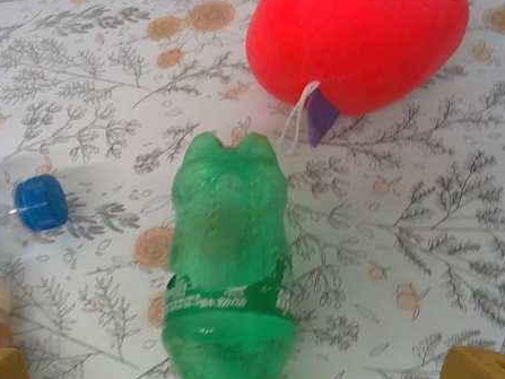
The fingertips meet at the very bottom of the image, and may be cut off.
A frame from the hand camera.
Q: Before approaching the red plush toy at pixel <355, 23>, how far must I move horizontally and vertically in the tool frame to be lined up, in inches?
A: The gripper should go 2.4 in to the right and 2.3 in up.
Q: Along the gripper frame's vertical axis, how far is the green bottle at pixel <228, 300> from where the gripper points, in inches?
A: The up/down move of the end effector in its own frame that lines it up with the green bottle at pixel <228, 300> is 1.6 in down.
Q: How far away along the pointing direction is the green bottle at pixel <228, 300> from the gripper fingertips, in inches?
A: 3.0 in from the fingertips.
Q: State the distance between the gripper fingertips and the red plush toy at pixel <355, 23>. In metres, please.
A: About 0.187 m straight-line.
